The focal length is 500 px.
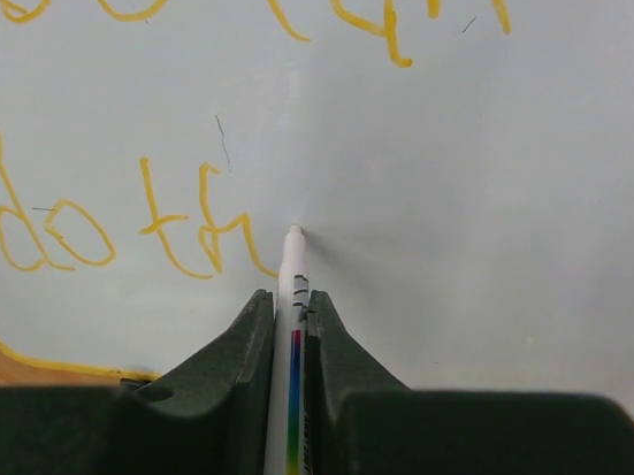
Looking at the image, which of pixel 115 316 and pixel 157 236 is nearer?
pixel 157 236

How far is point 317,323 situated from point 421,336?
0.114 meters

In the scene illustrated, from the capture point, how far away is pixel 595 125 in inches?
5.94

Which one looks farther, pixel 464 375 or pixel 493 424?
pixel 464 375

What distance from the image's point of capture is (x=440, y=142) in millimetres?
162

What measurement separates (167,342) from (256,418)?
0.166 metres

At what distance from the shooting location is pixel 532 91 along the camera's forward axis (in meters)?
0.148

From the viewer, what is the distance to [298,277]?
0.508 feet

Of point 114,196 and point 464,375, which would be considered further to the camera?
point 464,375

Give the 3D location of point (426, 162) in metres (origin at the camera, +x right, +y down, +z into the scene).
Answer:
(0.037, -0.025, 0.167)

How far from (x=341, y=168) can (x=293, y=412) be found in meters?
0.091

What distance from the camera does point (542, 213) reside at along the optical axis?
0.171 m

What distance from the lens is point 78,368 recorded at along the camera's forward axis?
10.73 inches

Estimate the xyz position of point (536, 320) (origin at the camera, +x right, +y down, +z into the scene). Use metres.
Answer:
(0.089, 0.034, 0.199)

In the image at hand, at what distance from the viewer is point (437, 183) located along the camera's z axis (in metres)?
0.171

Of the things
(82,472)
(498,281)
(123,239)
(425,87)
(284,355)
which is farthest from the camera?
(123,239)

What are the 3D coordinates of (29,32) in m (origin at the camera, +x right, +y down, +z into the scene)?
(-0.096, -0.069, 0.164)

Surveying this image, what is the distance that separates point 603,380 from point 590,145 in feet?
0.378

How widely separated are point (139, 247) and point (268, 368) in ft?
0.395

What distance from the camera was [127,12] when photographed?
15.5 cm

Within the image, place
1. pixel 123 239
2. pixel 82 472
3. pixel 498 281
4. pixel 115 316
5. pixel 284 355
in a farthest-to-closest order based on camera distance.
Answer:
pixel 115 316
pixel 123 239
pixel 498 281
pixel 284 355
pixel 82 472

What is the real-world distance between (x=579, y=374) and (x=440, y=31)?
0.523 feet

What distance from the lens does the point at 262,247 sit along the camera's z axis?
0.201m
